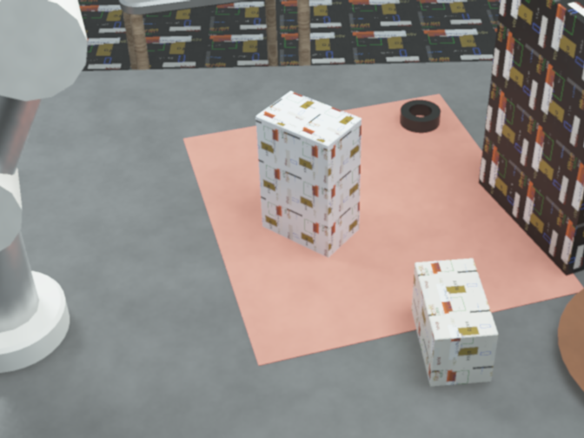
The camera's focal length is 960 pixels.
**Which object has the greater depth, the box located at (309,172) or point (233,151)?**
point (233,151)

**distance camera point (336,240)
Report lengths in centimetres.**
112

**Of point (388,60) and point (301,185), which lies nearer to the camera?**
point (301,185)

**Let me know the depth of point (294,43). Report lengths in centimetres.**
286

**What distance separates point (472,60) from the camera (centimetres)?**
276

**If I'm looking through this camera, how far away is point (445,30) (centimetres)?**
290

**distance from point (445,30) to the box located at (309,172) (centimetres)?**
196

